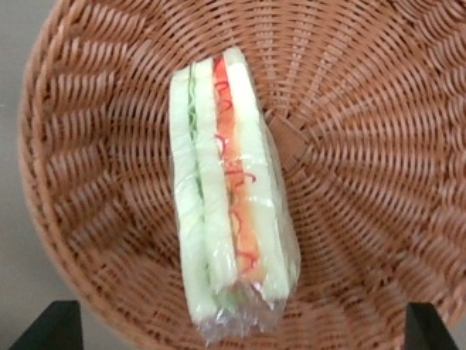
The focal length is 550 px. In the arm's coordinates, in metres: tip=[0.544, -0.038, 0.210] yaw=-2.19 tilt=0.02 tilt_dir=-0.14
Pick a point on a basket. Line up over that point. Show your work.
Basket: pixel (384, 53)
Going straight down, the gripper lands at: (264, 212)
Error right in the picture ≈ 0.072 m
Error up in the picture ≈ 0.075 m
Picture right, in the arm's axes = (cos(yaw), sin(yaw)) = (cos(-2.19), sin(-2.19)) = (-0.580, -0.814)
Picture up, in the arm's axes = (-sin(yaw), cos(yaw)) = (0.814, -0.580)
Move = error right × picture right + error up × picture up = 0.072 × (-0.580, -0.814) + 0.075 × (0.814, -0.580) = (0.019, -0.102) m
Goal = tip + move = (0.544, -0.038) + (0.019, -0.102) = (0.563, -0.140) m
Length of the move = √(0.019² + (-0.102)²) = 0.104 m
Lined up already (within 0.02 m)? 0.104 ≥ 0.02, so no
